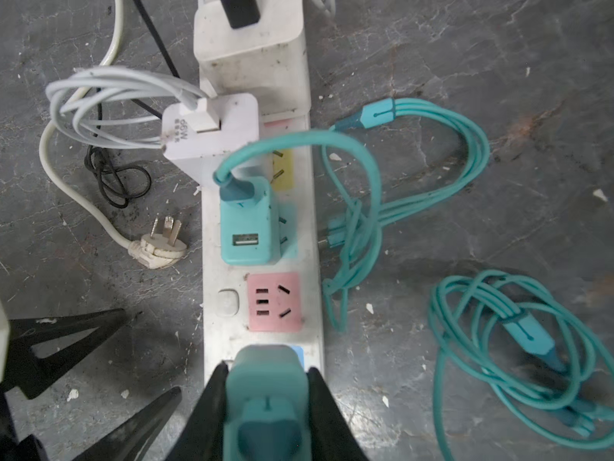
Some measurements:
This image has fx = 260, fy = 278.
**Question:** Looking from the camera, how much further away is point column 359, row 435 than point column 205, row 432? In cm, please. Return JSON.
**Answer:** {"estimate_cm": 11.8}

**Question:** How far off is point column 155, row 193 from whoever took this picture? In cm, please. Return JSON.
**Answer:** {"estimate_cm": 20.5}

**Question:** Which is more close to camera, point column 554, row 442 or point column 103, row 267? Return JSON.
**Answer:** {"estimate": "point column 554, row 442"}

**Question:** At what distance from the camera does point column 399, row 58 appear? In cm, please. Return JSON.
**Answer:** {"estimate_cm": 20.1}

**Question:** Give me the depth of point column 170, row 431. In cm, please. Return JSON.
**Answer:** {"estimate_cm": 18.5}

